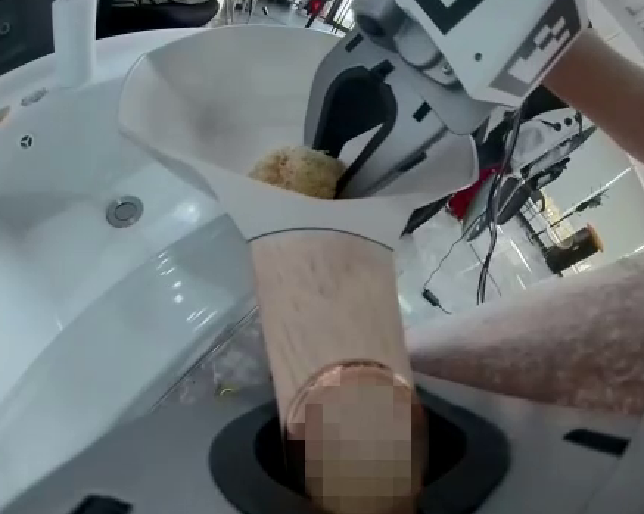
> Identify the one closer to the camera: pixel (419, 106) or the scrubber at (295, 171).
Pixel (419, 106) is closer.
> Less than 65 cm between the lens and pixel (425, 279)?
nope
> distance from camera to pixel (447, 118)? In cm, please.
Maybe 9.3 cm.
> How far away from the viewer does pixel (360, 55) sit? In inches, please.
It's 4.3 in away.
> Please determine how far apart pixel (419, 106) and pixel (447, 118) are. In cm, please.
It comes to 1.7 cm.
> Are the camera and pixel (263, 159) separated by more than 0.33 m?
nope
